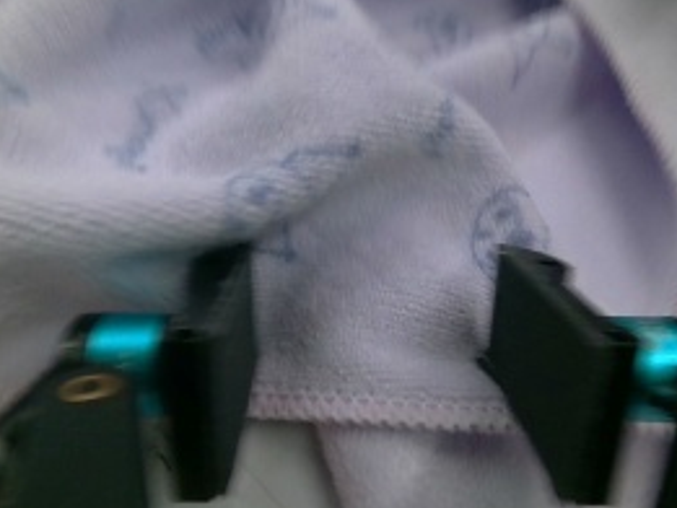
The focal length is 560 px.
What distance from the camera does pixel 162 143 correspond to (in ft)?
0.322

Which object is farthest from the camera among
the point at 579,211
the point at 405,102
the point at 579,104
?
the point at 579,104

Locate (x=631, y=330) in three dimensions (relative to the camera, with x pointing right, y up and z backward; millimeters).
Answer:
(36, -10, -71)

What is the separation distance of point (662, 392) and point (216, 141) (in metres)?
0.076

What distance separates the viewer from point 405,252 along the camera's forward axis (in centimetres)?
9.8

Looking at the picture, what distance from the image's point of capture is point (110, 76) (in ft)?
0.345

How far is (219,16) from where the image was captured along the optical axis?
120mm

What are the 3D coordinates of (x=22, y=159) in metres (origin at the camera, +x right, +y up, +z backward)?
(-0.050, 0.015, -0.086)

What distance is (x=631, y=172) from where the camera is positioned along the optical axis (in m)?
0.148

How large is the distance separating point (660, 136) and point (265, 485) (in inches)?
5.29

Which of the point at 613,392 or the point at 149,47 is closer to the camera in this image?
the point at 613,392

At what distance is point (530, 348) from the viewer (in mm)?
82

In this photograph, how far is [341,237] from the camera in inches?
3.78

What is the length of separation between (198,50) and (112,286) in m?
0.059

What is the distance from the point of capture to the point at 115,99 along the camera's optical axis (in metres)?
0.103

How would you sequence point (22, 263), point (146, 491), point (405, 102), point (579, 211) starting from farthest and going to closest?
point (579, 211), point (405, 102), point (22, 263), point (146, 491)

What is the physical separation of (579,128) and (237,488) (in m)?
0.132

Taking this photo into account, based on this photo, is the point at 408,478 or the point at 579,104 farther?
the point at 579,104

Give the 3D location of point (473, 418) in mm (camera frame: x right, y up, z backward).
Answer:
(21, -26, -88)

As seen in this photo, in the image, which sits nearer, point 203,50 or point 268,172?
point 268,172

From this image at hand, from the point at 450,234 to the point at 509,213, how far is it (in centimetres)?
1.3

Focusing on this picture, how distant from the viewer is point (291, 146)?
0.092 meters
